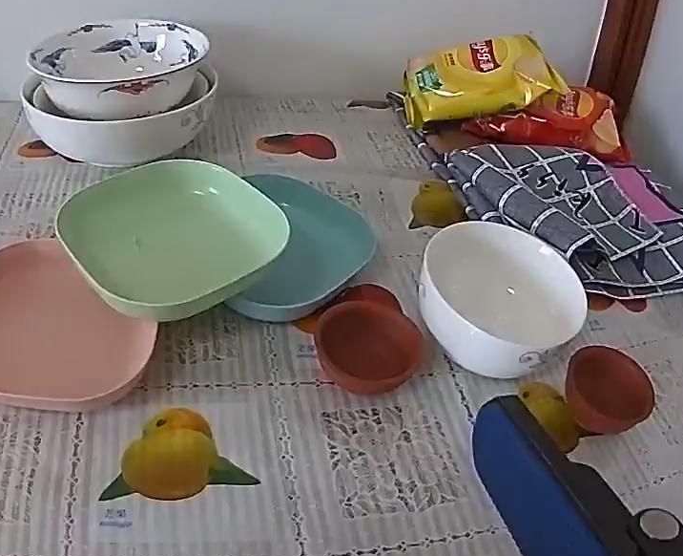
Q: depth from camera for the spot at pixel [29, 436]
Use cm. Number only.
A: 30.5
Q: the depth at the spot at pixel [1, 250], in cm? Number only.
A: 37.3
Q: Let me know the depth of the spot at pixel [328, 130]. Use cm. Number only.
A: 64.1
Q: Tell me if the spot at pixel [672, 164] is farther away than the spot at pixel [177, 214].
A: yes
Q: How far into the scene is the spot at pixel [211, 351], counting from the camera, in cm? Number only.
A: 38.1
Q: How distant is the spot at pixel [29, 436] from the spot at pixel [328, 130], in cm? Number only.
A: 45.8
Q: Tell me how far into the scene the spot at pixel [104, 398] sits, measured from the camera. Use cm. Number only.
A: 31.0
